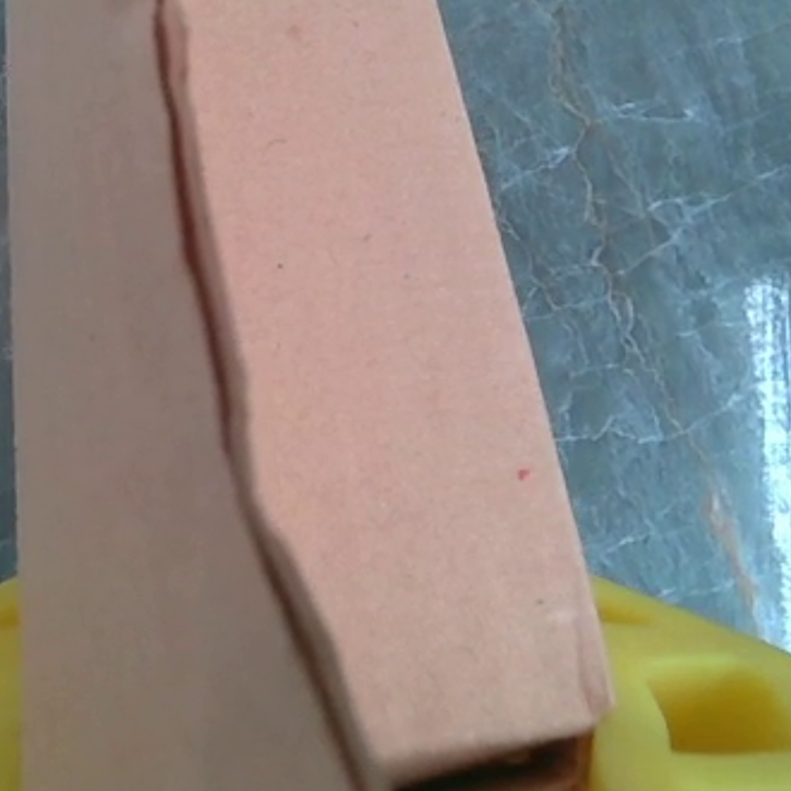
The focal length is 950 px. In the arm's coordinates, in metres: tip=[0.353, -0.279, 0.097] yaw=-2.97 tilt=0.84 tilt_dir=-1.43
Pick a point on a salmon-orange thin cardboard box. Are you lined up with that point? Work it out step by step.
Salmon-orange thin cardboard box: at (348, 322)
Where the gripper would land if it went straight down: (309, 619)
Offset right in the image ≈ 0.002 m
Offset up in the image ≈ 0.017 m
Image right, in the arm's axes = (cos(yaw), sin(yaw)) = (cos(-2.97), sin(-2.97)) = (-0.985, -0.171)
Image up, in the arm's axes = (-sin(yaw), cos(yaw)) = (0.171, -0.985)
Move = offset right * image right + offset up * image up = 0.002 * (-0.985, -0.171) + 0.017 * (0.171, -0.985) = (0.001, -0.017) m
Goal = tip + move = (0.353, -0.279) + (0.001, -0.017) = (0.354, -0.296) m
Distance to move = sqrt(0.001^2 + (-0.017)^2) = 0.017 m
Lined up (within 0.02 m)? 0.017 < 0.02, so yes
